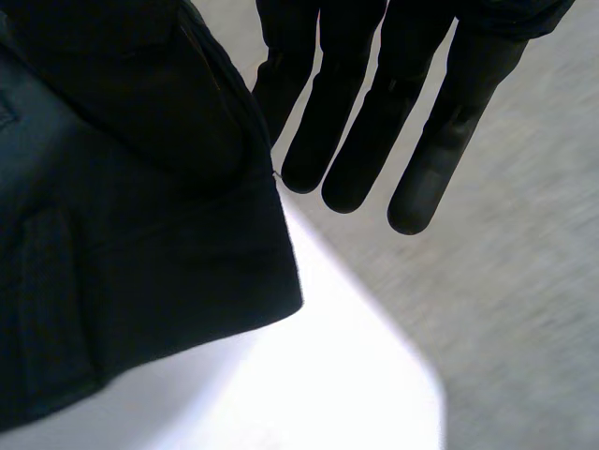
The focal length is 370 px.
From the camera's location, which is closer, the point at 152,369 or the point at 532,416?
the point at 152,369

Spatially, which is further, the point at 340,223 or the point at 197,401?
the point at 340,223

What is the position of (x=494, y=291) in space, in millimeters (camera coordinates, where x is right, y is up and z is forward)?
(322, -112, 596)

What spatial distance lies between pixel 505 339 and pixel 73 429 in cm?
61.8

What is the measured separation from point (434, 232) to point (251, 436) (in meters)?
0.424

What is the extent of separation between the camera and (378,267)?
65.4 centimetres

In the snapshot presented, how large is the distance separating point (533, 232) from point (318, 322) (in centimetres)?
35.6

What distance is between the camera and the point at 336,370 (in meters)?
0.492

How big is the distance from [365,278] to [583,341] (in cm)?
34.7

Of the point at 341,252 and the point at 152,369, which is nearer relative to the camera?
the point at 152,369

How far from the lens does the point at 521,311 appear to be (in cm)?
58.9

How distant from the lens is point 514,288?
1.919 feet

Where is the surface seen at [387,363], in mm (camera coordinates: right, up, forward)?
(153, -236, 614)

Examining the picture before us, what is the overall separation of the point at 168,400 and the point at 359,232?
43.3cm

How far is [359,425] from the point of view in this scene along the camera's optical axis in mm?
453

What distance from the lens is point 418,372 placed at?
2.204 ft

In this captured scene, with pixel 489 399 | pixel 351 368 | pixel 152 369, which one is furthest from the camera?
pixel 489 399

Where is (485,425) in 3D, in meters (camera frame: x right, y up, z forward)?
(0.337, -0.362, 0.652)

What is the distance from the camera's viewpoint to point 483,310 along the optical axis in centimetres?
60.9

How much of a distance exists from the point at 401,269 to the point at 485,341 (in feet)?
0.599

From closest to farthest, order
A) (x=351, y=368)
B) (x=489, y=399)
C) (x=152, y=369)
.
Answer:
(x=152, y=369) < (x=351, y=368) < (x=489, y=399)

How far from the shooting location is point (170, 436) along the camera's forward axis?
0.282 meters

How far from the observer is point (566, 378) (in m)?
0.587
